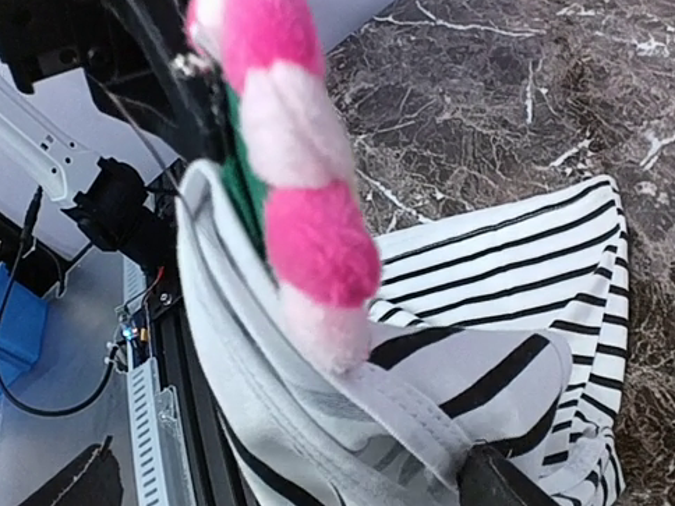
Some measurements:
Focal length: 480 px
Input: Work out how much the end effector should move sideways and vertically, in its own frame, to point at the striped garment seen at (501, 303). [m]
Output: Right 0.137 m, then down 0.080 m.
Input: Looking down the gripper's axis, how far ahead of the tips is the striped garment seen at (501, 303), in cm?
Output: 18.2 cm.
